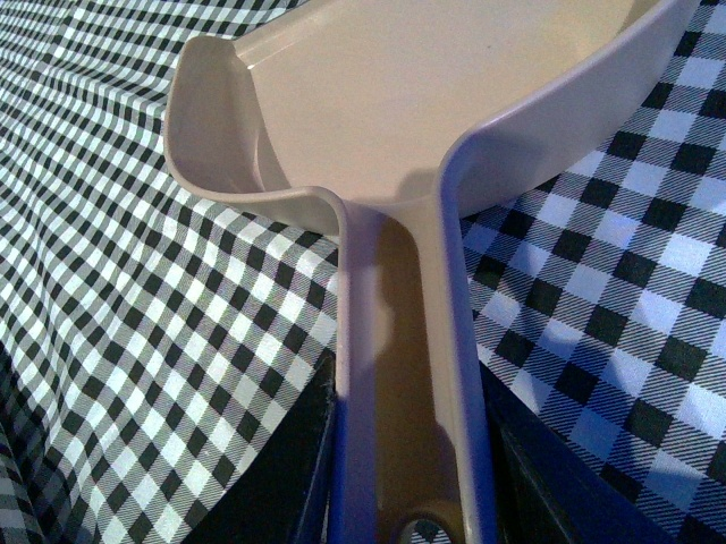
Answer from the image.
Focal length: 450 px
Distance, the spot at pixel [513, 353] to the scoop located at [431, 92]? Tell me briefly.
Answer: About 119 mm.
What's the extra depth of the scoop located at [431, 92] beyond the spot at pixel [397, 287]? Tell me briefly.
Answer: 89 mm farther.
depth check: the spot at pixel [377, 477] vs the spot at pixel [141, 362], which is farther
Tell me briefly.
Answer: Probably the spot at pixel [141, 362].
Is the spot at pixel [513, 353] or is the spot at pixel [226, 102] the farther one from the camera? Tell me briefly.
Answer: The spot at pixel [226, 102] is more distant.
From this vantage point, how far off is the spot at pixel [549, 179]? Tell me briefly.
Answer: Around 164 mm.
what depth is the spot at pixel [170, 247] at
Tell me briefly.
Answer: 250 mm or so.
